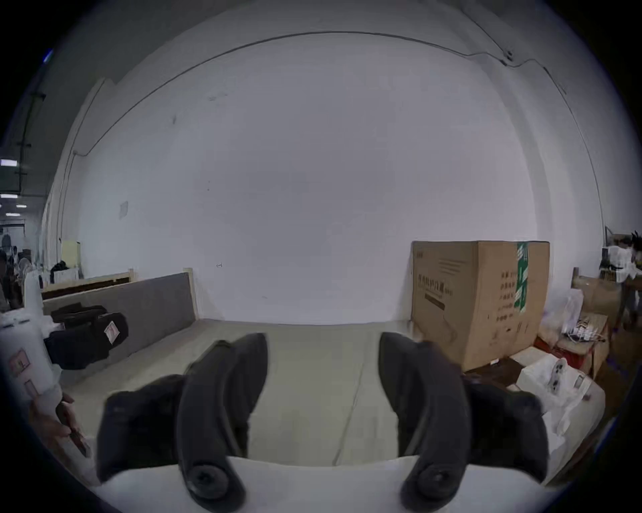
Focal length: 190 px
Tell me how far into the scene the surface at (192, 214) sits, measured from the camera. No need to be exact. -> 117 cm
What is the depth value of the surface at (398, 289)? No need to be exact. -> 110 cm
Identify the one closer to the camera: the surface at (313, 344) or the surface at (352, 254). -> The surface at (313, 344)
